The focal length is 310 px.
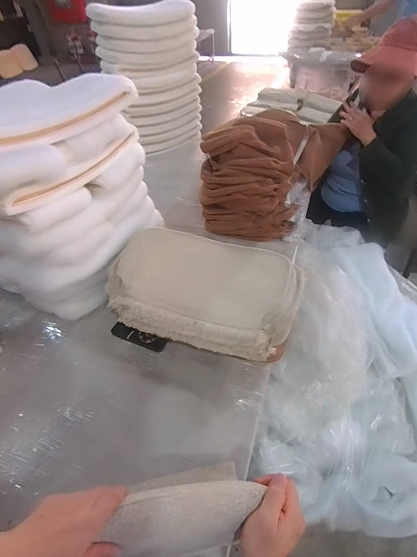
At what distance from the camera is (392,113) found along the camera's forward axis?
4.486 ft

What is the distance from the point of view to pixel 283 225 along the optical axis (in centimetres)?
114.1

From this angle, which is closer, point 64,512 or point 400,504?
point 64,512

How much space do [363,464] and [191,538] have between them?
2.085 feet

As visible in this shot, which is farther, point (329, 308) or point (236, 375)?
point (329, 308)

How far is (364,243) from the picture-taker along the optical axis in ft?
4.17

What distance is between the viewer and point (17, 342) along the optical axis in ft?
2.81

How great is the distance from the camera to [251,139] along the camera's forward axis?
1.03 metres

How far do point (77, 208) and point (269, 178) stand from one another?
2.030ft

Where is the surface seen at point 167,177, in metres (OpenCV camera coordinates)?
(-0.212, -0.512, 1.607)

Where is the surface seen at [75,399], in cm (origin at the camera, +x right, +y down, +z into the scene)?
(-32.8, 30.0, 74.9)

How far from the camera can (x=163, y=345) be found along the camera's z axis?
84.9 cm

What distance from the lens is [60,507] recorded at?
1.289 ft

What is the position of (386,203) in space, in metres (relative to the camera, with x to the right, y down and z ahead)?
(0.830, -0.345, 1.469)

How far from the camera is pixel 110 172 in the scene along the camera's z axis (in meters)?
0.83

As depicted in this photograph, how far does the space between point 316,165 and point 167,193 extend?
0.70 m

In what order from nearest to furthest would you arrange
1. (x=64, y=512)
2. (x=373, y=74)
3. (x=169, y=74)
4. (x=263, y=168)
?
(x=64, y=512)
(x=263, y=168)
(x=373, y=74)
(x=169, y=74)

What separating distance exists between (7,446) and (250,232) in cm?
91.9

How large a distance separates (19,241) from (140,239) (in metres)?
0.29

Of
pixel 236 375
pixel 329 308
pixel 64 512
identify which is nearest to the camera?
pixel 64 512

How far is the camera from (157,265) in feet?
2.74

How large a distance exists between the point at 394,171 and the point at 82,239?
1343mm
